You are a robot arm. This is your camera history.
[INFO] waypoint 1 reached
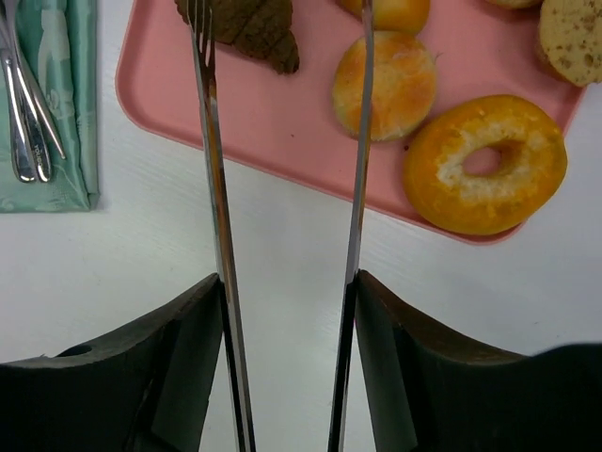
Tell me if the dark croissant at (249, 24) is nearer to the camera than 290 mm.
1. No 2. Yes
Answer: 2. Yes
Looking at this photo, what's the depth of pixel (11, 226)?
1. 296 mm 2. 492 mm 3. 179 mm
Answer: 1. 296 mm
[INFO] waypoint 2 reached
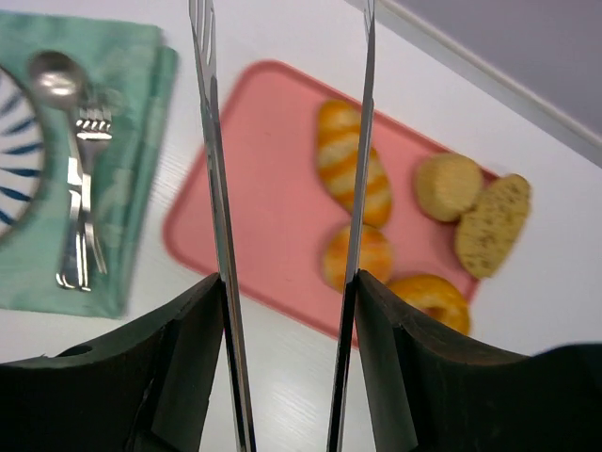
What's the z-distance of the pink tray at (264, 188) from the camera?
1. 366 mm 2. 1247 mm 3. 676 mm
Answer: 1. 366 mm
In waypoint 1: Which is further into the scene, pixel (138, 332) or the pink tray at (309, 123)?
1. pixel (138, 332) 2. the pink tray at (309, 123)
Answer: 2. the pink tray at (309, 123)
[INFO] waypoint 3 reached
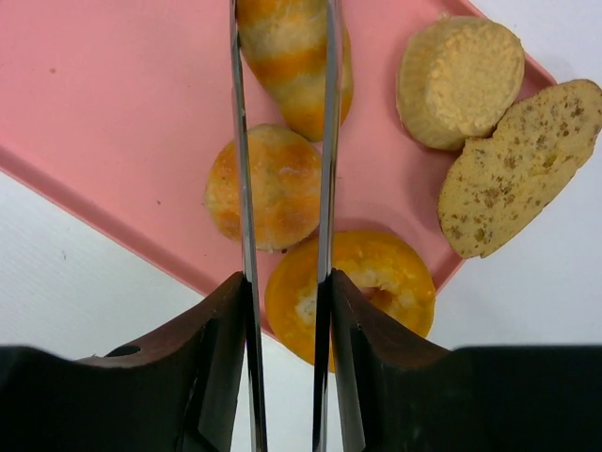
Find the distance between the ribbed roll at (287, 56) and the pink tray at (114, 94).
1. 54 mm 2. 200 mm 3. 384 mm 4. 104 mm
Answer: 4. 104 mm
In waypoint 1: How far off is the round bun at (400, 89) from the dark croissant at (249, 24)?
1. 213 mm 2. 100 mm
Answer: 2. 100 mm
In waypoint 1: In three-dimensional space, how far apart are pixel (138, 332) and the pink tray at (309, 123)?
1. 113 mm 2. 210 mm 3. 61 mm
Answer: 2. 210 mm
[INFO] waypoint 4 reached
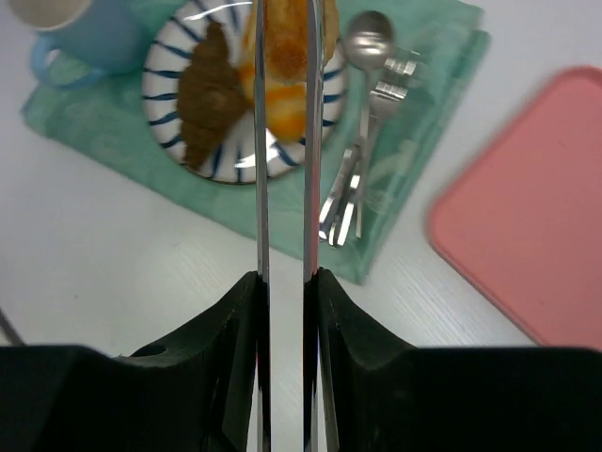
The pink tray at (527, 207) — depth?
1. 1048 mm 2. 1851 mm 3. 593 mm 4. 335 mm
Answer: 4. 335 mm
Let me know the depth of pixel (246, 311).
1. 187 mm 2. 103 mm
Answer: 2. 103 mm
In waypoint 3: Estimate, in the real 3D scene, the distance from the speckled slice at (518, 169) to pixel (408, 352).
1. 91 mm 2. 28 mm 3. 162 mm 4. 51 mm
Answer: 3. 162 mm
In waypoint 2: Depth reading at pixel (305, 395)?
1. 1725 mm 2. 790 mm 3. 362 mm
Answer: 3. 362 mm
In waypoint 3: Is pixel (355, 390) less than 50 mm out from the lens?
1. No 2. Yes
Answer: 1. No
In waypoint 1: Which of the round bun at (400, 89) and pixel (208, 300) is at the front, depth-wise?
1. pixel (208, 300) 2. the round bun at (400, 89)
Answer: 1. pixel (208, 300)
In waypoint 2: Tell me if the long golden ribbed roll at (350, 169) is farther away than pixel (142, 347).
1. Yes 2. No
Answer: 1. Yes
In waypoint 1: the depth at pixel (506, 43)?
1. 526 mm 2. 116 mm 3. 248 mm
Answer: 3. 248 mm
